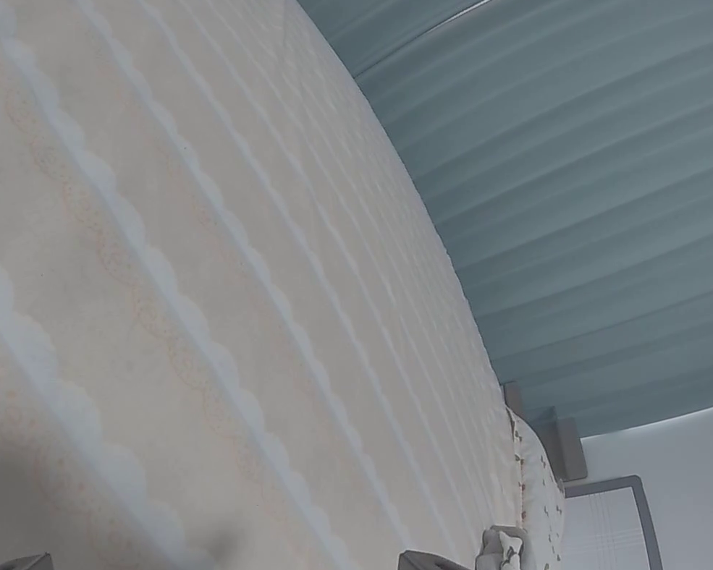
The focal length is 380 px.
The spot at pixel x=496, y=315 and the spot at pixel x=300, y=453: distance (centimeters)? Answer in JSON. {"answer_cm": 144.9}
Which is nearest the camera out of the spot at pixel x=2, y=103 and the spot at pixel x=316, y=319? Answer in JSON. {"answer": "spot at pixel x=2, y=103"}
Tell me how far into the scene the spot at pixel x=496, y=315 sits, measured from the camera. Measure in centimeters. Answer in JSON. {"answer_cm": 153.0}
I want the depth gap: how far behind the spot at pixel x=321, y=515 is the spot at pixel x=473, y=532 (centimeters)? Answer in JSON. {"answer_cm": 30.9}
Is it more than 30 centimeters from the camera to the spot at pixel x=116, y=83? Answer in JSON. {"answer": false}
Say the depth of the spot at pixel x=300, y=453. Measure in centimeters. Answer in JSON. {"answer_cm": 20.3}
